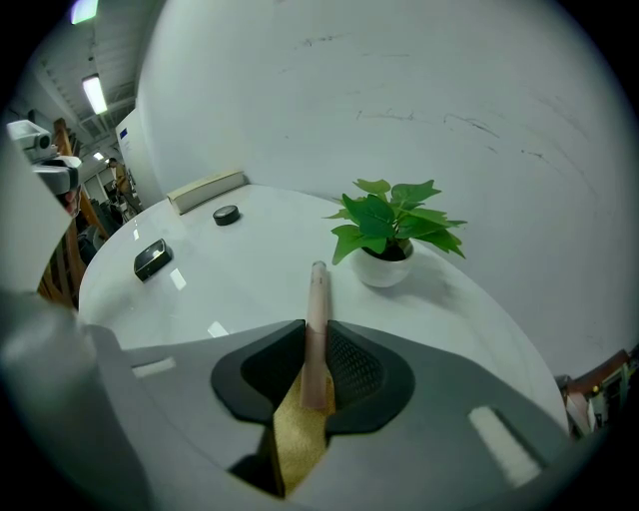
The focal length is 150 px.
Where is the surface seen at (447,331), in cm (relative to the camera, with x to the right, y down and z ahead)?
(11.9, 7.5, 10.6)

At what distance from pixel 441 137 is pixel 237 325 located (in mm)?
348

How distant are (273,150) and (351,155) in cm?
20.1

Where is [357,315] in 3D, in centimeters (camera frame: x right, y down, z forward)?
(3.4, 5.8, 12.7)

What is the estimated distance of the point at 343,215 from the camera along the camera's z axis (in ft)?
0.414

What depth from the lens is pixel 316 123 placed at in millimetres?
236

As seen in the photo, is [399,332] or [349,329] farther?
[399,332]

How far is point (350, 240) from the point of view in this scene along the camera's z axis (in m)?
0.107

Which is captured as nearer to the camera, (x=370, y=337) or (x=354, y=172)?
(x=370, y=337)

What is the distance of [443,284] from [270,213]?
0.295 meters

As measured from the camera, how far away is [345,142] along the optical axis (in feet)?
0.770

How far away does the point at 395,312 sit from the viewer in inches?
4.99

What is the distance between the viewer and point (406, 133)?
0.583 feet

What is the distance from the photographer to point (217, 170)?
49.5 centimetres

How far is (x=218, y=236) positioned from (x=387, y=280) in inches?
10.21

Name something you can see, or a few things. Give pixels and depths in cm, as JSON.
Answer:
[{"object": "small potted plant", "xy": [390, 231], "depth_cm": 10.6}, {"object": "slim pink makeup pencil", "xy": [317, 298], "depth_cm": 13.1}]

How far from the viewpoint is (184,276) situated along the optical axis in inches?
6.35

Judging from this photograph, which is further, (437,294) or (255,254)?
(255,254)
